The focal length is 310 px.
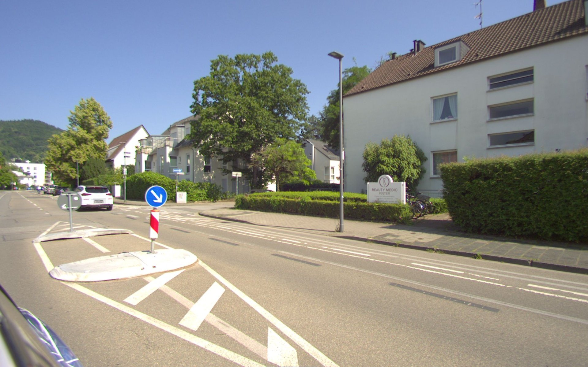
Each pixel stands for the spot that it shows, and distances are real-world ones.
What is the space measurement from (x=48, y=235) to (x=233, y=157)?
25.9 meters

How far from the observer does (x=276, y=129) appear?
101ft

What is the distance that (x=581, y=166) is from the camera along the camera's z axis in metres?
7.49

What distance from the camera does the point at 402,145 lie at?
51.4 ft

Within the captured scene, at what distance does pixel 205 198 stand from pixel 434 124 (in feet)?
69.1

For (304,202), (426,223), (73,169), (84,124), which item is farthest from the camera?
(84,124)

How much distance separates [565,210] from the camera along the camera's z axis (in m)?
7.86

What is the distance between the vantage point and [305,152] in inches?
819

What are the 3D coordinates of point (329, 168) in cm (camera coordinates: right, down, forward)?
(681, -220, 5121)

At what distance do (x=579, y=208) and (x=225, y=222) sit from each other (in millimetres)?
10962

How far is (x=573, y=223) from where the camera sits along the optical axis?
784cm

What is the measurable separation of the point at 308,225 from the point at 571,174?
7688mm

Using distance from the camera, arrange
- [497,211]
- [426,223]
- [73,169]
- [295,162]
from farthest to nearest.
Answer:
[73,169] > [295,162] > [426,223] > [497,211]

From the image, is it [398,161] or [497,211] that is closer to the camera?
[497,211]

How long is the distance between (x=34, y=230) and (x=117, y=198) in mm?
10442

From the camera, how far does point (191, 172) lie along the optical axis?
35.3 metres

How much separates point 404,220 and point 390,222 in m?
0.55

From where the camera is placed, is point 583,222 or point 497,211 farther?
point 497,211

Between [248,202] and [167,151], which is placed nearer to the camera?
[248,202]

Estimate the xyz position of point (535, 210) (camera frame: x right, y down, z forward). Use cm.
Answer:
(670, 73, 831)

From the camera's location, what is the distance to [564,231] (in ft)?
26.9

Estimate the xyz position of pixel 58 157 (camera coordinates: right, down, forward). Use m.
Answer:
(-45.42, -4.72, 60.06)

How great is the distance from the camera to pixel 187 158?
3674 cm
